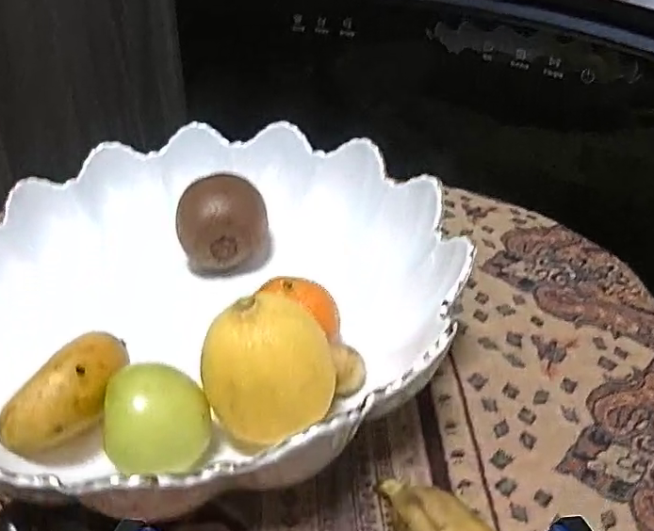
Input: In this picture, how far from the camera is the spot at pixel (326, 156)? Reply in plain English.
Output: The spot at pixel (326, 156) sits about 366 mm away.
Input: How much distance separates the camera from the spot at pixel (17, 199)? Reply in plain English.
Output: Maybe 333 mm.
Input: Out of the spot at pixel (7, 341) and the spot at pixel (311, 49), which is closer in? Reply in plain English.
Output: The spot at pixel (7, 341) is in front.
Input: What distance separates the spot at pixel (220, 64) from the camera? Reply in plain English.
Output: 612 mm.
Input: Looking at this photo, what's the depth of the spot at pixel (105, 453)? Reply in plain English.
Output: I'd say 230 mm.
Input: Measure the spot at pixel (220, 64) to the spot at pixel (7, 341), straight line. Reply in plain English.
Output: approx 422 mm
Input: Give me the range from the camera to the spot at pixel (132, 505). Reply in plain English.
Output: Somewhere near 172 mm.
